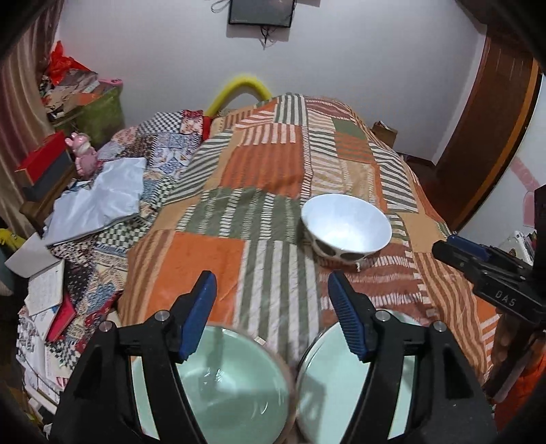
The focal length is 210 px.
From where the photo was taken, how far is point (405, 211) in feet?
1.429

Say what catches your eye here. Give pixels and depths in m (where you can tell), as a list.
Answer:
- pale cloth (99, 198): 0.493 m
- mint-green plate (338, 386): 0.169 m
- red box (41, 161)
- white bowl (346, 225): 0.350 m
- striped patchwork blanket (266, 164): 0.438 m
- mint-green bowl (232, 386): 0.164 m

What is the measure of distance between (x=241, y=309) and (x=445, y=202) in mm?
2174

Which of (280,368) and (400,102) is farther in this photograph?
(400,102)

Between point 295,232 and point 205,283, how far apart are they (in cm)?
24.5

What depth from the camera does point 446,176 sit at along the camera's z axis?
1666 mm

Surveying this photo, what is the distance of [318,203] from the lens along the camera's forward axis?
1.123ft

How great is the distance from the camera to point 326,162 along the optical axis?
491 millimetres

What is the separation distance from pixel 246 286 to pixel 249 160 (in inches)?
11.35

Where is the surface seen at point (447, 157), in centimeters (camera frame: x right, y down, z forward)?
(189.3, -68.3, 162.6)

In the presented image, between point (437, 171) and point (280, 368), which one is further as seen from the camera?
point (437, 171)

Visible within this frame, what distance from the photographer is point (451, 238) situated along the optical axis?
6.99 inches

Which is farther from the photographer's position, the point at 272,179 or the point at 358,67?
the point at 358,67

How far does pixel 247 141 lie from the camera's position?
525mm

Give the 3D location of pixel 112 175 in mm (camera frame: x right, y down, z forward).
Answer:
(-601, -169, 596)

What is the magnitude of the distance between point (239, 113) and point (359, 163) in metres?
0.539

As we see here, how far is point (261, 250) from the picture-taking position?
11.81 inches

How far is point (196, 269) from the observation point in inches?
10.53
